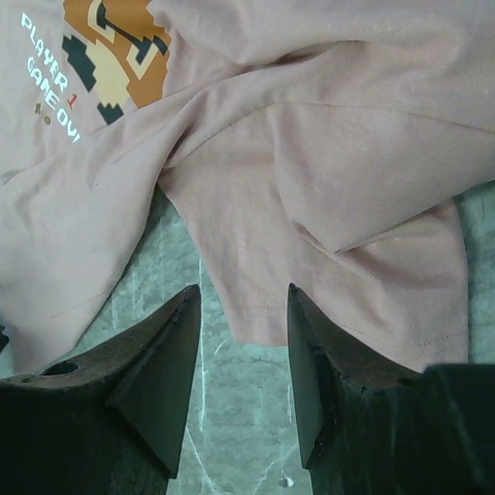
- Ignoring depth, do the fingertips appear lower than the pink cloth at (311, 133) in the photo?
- yes
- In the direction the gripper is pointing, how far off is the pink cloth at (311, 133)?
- 83 mm
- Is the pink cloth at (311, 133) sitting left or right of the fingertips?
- right
